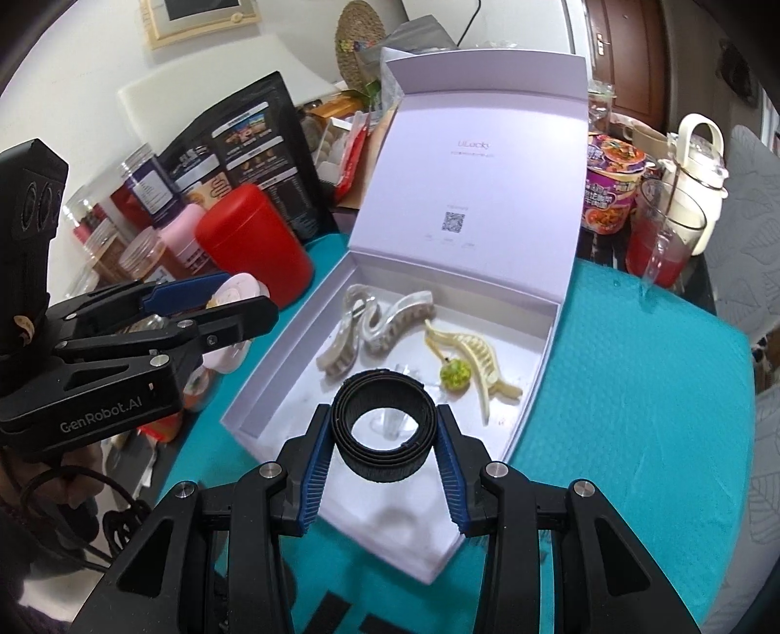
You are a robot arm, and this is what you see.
Q: Where the red canister at pixel <242, 232> is the reference, is the box at pixel <469, 214> right or left of it in the photo?
A: Right
Q: The black coiled strap roll at pixel <369, 390> remains still. In the picture, must the box at pixel <469, 214> travel down or up to get to it?
A: Down
Q: To reach the black coiled strap roll at pixel <369, 390>, which way would the red canister at pixel <242, 232> need to slide across the image, right or left?
A: Right
Q: Looking at the red canister at pixel <242, 232>, would the black coiled strap roll at pixel <369, 390> have to come closer to the camera or go farther from it to end up there?
A: Farther
Q: Given a maximum jaw aperture of 8 cm, is the black coiled strap roll at pixel <369, 390> narrow enough to be grasped between the jaws? (yes/no)
A: Yes
Q: Judging by depth from the camera, is the box at pixel <469, 214> closer or farther than the black coiled strap roll at pixel <369, 390>?
A: Farther
